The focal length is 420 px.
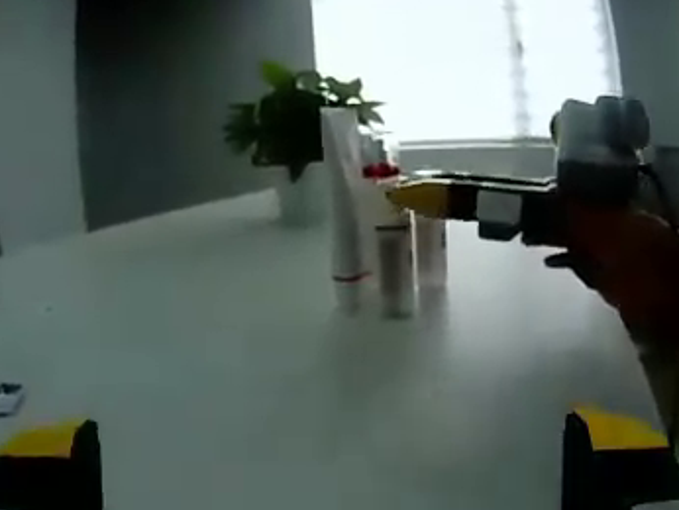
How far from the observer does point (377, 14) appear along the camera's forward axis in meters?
2.14

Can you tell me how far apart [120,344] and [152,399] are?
0.11 m

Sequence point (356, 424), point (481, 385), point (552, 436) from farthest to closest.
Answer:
point (481, 385) > point (356, 424) > point (552, 436)

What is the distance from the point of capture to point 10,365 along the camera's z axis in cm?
28.0

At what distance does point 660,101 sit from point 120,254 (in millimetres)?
2420

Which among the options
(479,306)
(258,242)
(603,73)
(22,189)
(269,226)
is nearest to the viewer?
(479,306)

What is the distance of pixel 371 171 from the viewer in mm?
427

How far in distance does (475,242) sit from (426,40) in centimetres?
189.4

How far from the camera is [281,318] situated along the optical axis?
1.284 feet

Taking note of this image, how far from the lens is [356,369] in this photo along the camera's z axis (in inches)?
11.49

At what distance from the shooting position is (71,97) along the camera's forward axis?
235.5 cm

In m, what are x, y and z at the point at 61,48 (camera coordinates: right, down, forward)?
(-1.946, -1.434, 2.181)

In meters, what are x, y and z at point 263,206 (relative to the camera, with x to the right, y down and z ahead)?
(-0.217, -0.138, 1.184)

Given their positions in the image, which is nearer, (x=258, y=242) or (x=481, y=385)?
(x=481, y=385)

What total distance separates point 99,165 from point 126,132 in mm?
440

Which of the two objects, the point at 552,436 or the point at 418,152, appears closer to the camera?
the point at 552,436

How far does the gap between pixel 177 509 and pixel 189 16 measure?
3086 mm

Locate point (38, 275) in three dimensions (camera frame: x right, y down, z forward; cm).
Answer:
(-51.5, 4.2, 58.0)

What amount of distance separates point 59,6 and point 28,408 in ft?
10.34

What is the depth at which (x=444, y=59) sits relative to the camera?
207.6cm

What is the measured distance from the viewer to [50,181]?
229.2 centimetres

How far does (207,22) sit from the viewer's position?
95.85 inches

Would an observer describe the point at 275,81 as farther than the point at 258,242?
Yes
